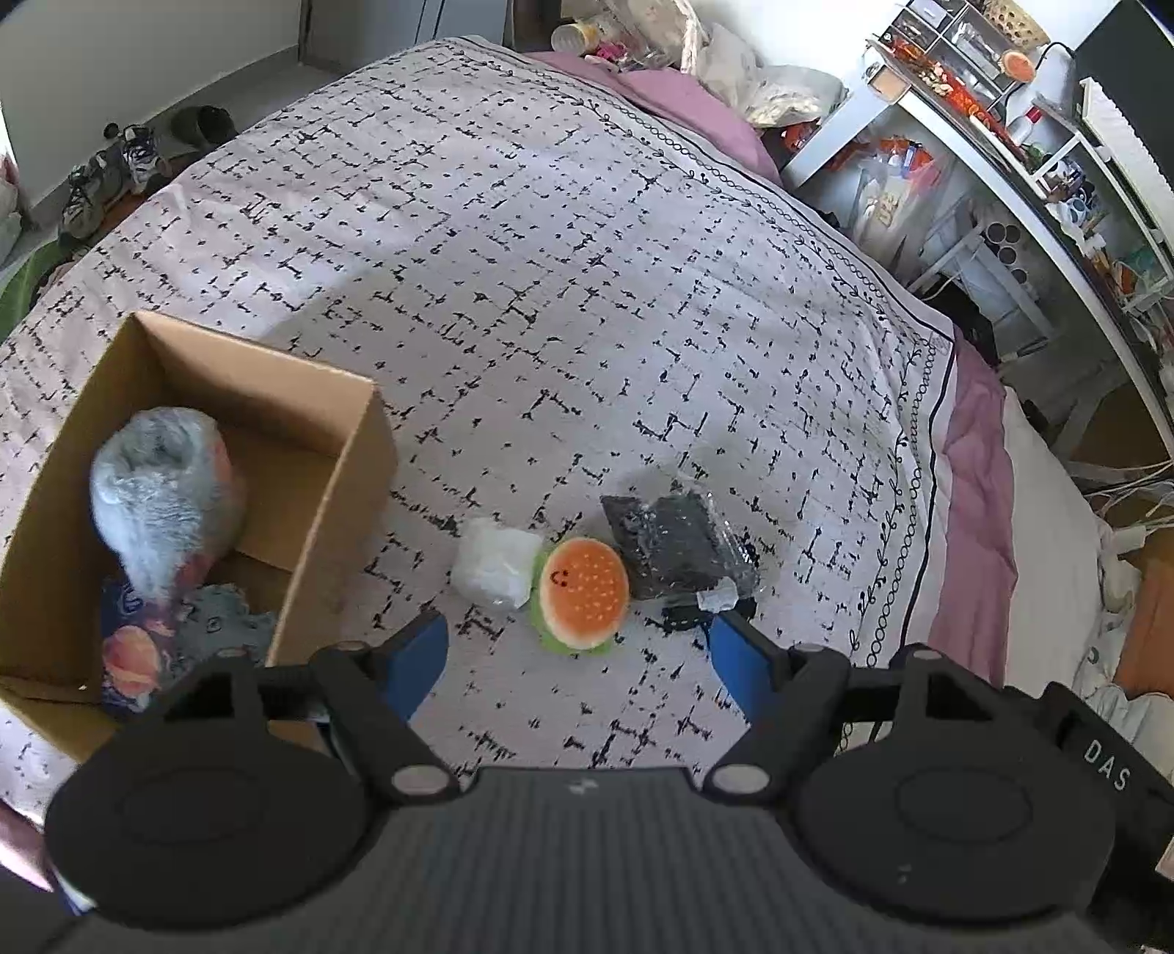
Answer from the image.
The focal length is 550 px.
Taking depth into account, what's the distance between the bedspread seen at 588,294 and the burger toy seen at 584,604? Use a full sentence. The real-world distance between the bedspread seen at 588,294 and the burger toy seen at 584,604 is approximately 23.5 cm.
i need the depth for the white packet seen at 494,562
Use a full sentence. The distance from the camera to the white packet seen at 494,562 is 26.0 cm.
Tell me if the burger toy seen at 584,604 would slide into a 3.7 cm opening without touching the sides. no
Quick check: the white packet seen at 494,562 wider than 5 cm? no
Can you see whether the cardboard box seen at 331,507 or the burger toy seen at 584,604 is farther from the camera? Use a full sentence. Seen from the camera, of the cardboard box seen at 331,507 and the burger toy seen at 584,604 the further one is the burger toy.
